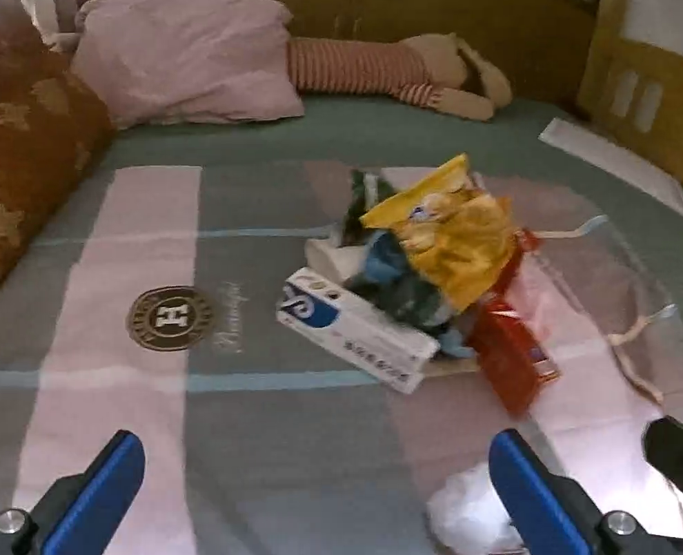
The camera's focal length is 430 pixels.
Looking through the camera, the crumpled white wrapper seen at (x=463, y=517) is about 19.6 centimetres away.
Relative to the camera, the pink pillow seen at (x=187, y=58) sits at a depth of 73.0 centimetres.
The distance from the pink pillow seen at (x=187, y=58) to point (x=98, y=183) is 36.7 centimetres.
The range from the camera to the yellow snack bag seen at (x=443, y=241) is 35.3 centimetres.
